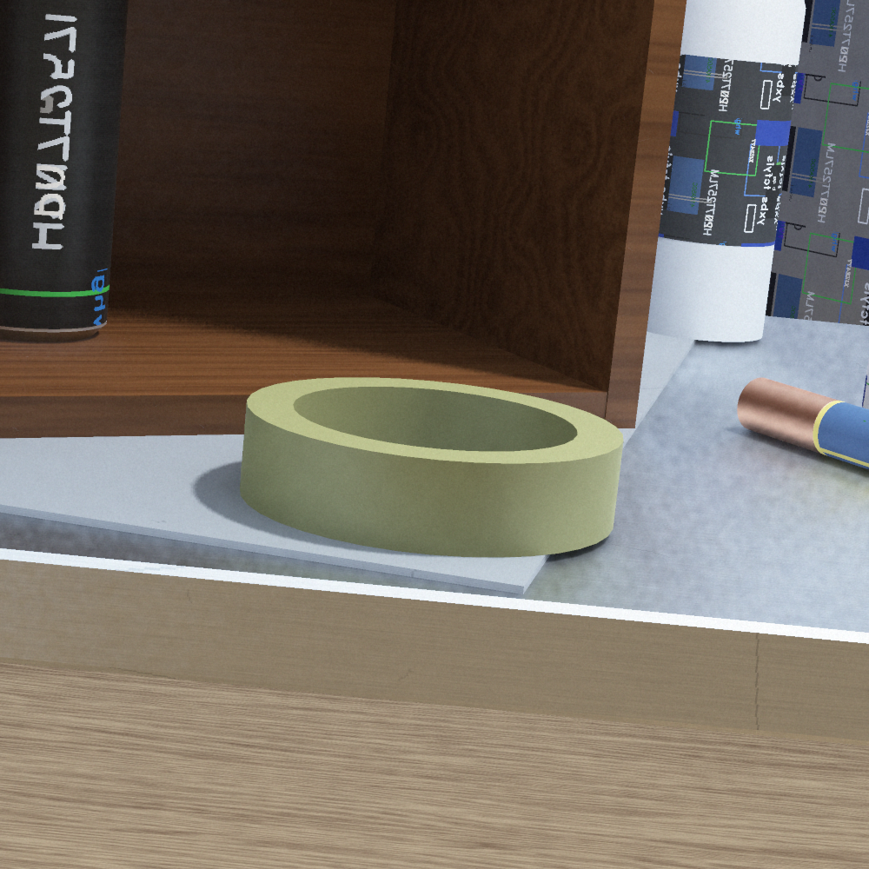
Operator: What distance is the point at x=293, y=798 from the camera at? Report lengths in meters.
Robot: 2.26 m
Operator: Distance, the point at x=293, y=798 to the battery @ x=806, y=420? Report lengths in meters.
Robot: 1.63 m
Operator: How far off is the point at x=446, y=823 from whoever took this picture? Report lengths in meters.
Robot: 2.23 m
